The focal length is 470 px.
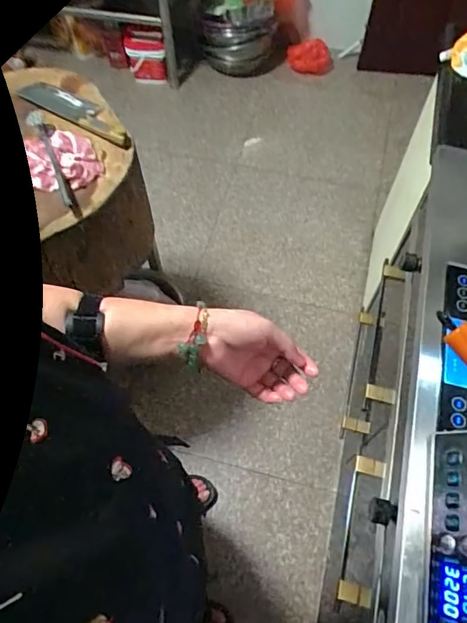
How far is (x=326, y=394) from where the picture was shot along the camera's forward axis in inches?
60.11

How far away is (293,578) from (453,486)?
86.7 cm

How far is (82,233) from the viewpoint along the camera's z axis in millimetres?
869

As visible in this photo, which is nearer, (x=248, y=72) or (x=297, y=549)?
(x=297, y=549)

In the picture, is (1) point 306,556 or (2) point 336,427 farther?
(2) point 336,427

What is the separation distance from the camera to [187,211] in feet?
6.33

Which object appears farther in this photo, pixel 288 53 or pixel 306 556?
pixel 288 53

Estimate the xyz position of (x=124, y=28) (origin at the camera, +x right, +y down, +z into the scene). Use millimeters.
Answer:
(-522, -1354, 2255)

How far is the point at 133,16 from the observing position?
86.91 inches

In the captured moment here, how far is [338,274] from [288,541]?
3.034 ft

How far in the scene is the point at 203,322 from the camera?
0.49 meters

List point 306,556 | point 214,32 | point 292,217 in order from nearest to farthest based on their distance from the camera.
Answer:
point 306,556 < point 292,217 < point 214,32

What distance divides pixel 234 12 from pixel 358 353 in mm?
1728

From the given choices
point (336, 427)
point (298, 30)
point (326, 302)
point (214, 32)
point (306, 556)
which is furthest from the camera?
point (298, 30)

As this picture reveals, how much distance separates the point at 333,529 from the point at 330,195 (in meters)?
1.24

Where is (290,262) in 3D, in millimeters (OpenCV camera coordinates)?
(218, -186, 1789)

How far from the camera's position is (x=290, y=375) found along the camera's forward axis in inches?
20.80

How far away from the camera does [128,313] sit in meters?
0.50

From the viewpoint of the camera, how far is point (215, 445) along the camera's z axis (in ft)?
4.71

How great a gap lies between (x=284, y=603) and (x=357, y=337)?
2.652ft

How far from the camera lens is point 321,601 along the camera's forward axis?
1.22m

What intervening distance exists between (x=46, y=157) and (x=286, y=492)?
3.499 ft

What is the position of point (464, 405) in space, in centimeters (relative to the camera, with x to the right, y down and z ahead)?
(33.4, 13.6, 68.2)
